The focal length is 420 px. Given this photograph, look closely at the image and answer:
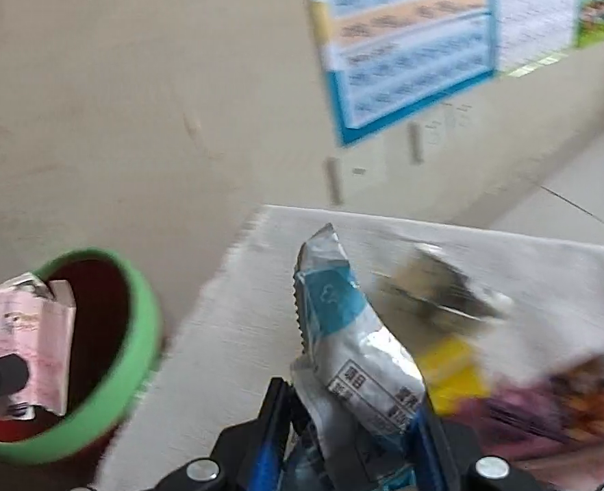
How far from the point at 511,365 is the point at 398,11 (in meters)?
0.517

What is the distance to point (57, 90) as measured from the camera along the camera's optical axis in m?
0.366

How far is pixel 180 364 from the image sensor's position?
0.328 m

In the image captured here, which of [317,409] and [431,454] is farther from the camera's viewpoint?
[317,409]

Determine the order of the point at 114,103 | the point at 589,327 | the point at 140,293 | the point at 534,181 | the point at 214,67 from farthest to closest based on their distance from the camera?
1. the point at 534,181
2. the point at 214,67
3. the point at 114,103
4. the point at 140,293
5. the point at 589,327

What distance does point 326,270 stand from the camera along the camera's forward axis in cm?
11.6

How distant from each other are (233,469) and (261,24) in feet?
1.619

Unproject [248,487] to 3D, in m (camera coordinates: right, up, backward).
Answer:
(-0.011, -0.045, -0.069)

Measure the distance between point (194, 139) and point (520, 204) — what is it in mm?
882

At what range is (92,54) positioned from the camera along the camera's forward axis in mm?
370

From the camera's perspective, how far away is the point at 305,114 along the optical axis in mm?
559

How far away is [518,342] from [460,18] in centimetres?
58.2

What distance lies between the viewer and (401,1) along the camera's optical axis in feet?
1.767

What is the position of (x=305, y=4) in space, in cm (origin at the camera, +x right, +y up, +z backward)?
(-0.3, 30.5, -47.1)

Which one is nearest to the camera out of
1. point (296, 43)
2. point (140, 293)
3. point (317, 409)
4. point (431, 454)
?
point (431, 454)

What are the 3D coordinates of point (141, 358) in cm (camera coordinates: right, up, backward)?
(-13.6, -9.1, -32.6)

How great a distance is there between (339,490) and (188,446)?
22.1 centimetres

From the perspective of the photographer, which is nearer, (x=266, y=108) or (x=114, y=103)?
(x=114, y=103)

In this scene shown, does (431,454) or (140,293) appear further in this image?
(140,293)

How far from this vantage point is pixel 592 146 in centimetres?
113.8

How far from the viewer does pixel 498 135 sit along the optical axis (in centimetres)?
83.8

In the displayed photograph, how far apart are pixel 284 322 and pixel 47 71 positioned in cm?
35.0

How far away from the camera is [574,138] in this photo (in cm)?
107.2
